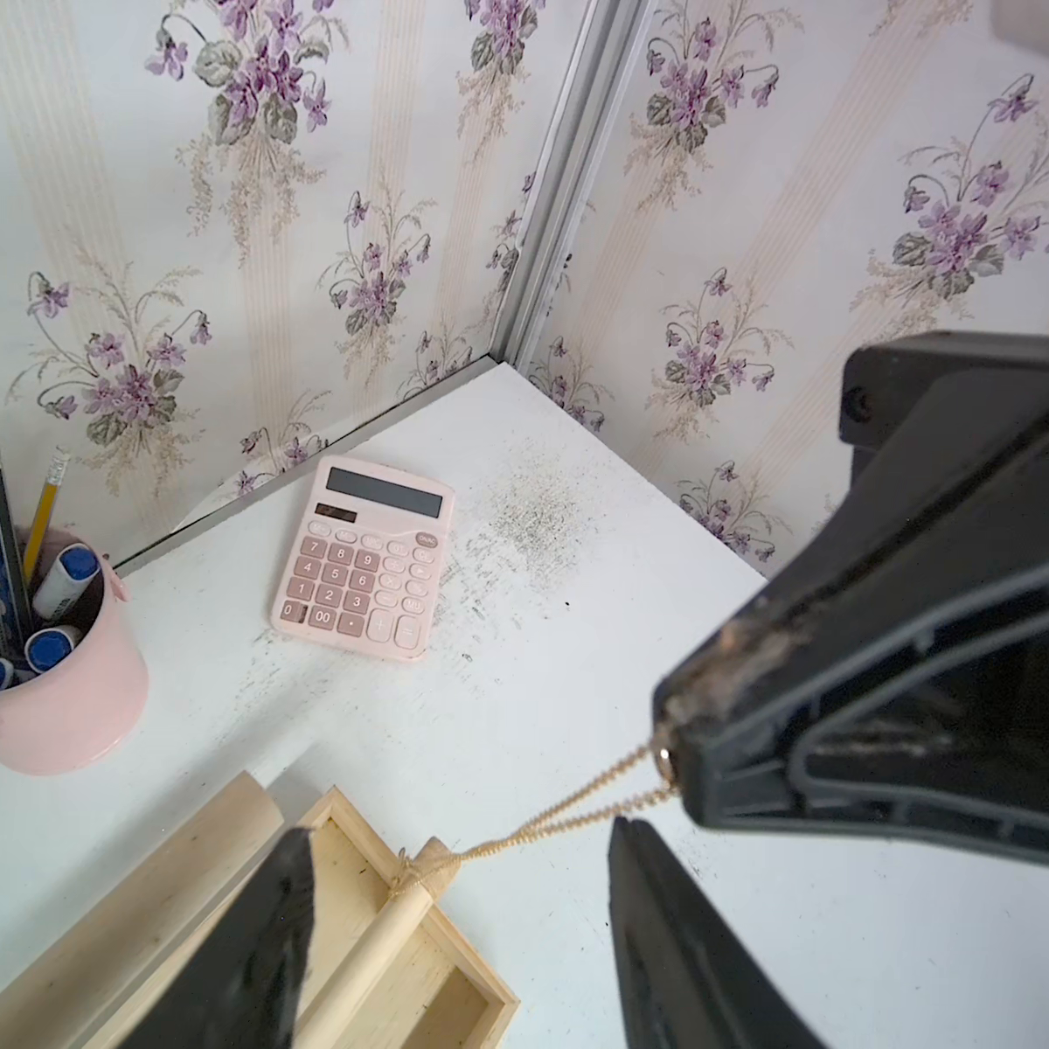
Of the two, the pink calculator and the pink pen cup, which one is farther back? Format: JSON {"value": "pink calculator"}
Between the pink calculator seen at (x=363, y=570) and the pink pen cup seen at (x=54, y=723), what's the distance (inches)? Format: JSON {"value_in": 8.5}
How wide is the pink calculator, so I know how far to open the claw (inches)? Format: JSON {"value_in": 4.6}
